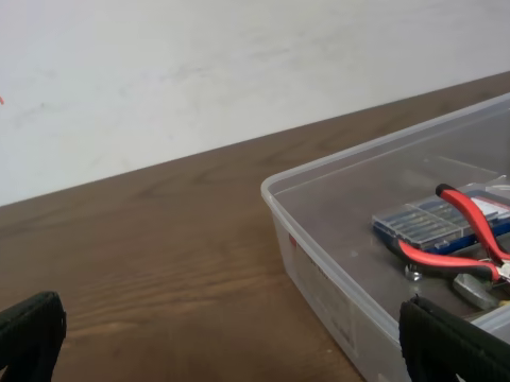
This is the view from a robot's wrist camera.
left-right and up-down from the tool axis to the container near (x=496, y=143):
293 mm to the right, 47 mm down
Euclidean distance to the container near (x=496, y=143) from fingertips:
418 mm
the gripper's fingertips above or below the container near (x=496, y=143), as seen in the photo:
below
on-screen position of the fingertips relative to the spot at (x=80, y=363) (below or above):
above
